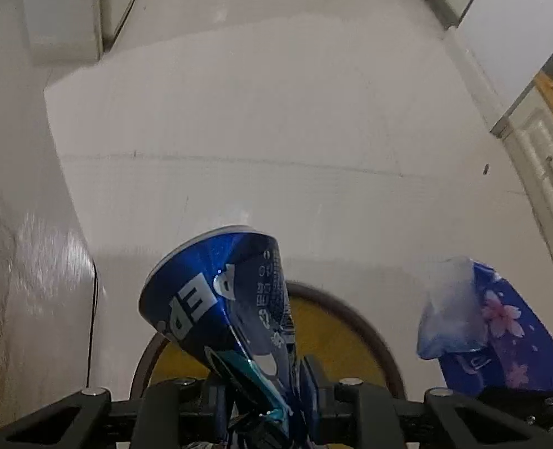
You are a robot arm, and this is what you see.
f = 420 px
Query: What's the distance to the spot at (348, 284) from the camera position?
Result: About 70.2 centimetres.
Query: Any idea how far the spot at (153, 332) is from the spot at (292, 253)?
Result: About 26.9 centimetres.
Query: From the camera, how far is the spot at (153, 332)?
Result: About 58.7 centimetres.
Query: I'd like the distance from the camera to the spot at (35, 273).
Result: About 29.2 centimetres.
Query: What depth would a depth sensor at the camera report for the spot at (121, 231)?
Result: About 66.3 centimetres.
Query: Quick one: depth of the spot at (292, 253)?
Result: About 71.1 centimetres.
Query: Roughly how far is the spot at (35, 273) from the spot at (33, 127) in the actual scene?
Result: About 11.7 centimetres.
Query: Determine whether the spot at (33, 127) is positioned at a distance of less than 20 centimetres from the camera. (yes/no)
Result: No.
